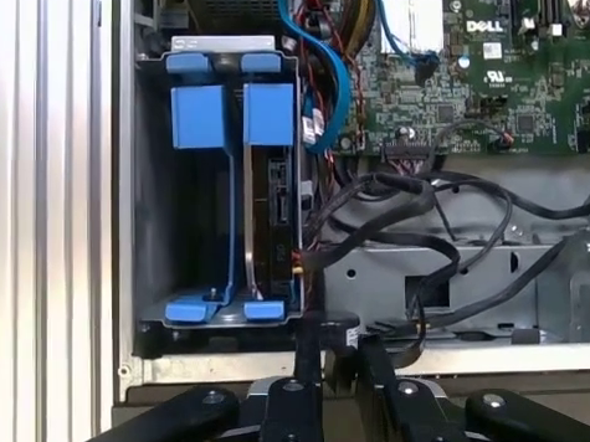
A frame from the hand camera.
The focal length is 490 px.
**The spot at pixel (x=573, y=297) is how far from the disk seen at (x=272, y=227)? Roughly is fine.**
approximately 6 inches

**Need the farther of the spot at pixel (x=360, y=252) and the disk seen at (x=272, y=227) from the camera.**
the spot at pixel (x=360, y=252)

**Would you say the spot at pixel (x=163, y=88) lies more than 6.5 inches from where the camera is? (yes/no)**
yes

